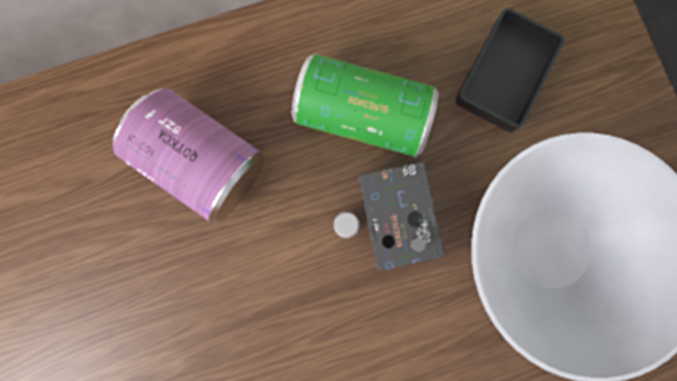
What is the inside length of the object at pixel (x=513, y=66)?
97 mm

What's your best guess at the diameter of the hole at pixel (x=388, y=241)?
12 mm

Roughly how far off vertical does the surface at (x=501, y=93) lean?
90°

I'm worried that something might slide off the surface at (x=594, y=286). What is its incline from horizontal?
50°

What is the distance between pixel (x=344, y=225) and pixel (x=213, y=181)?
121 mm

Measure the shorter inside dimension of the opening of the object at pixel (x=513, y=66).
61 mm

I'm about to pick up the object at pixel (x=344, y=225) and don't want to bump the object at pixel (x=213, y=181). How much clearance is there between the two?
83 mm

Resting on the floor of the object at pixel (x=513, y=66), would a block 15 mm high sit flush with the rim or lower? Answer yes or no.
Yes

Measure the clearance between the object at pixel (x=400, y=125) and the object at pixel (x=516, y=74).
23 mm

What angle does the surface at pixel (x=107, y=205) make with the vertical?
90°

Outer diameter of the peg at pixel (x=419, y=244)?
11 mm

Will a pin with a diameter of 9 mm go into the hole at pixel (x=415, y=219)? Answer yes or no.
Yes

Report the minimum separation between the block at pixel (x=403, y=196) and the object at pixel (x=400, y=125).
7 mm

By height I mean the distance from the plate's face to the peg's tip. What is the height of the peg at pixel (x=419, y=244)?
19 mm

